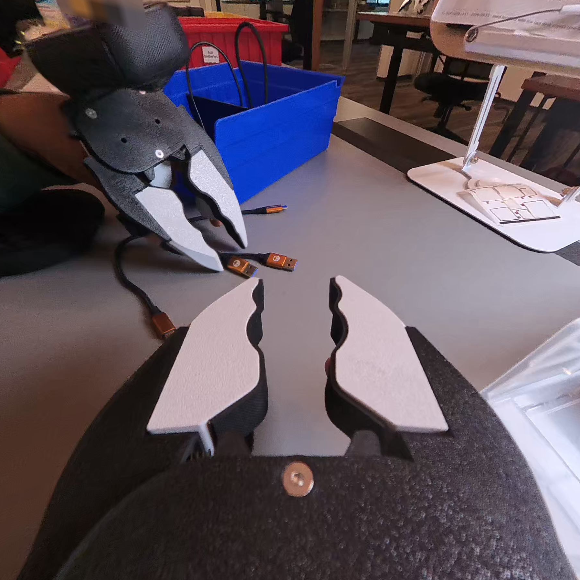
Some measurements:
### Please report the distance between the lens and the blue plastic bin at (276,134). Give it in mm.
Around 332 millimetres.

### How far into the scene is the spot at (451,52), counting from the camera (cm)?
It's 31.4 centimetres away.

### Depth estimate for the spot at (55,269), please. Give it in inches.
The depth is 10.3 inches.

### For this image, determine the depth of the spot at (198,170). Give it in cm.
Looks like 22.8 centimetres.

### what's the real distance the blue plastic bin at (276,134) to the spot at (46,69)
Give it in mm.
It's about 221 millimetres.

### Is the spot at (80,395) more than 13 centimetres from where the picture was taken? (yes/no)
Yes

